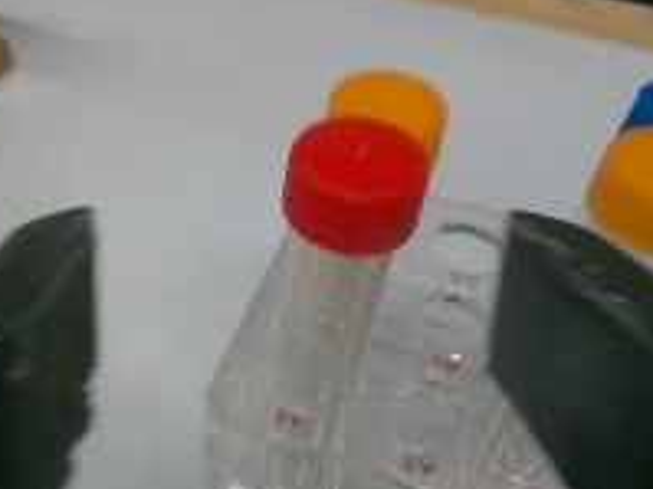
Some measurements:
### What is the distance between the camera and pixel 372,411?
Approximately 14.1 cm.

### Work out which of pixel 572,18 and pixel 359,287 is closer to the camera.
Pixel 359,287, I think.

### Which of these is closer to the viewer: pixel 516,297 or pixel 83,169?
It's pixel 516,297.

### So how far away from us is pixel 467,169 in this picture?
Approximately 30.9 cm.

